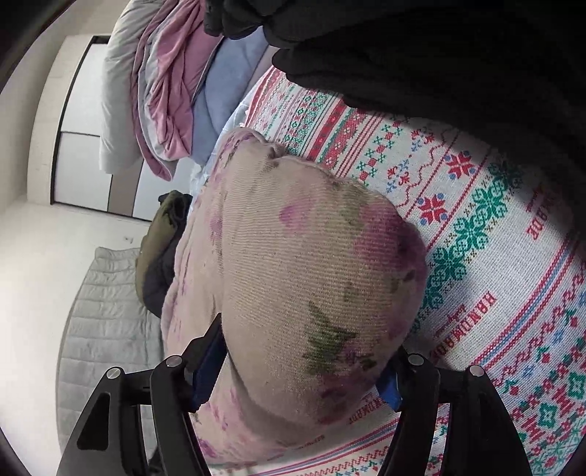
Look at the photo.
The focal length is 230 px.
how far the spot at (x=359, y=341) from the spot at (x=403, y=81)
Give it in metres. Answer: 0.111 metres
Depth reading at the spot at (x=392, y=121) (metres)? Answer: 0.129 metres
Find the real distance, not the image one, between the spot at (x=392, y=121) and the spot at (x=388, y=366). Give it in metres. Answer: 0.153 metres
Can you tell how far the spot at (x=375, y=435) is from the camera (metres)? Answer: 0.099 metres
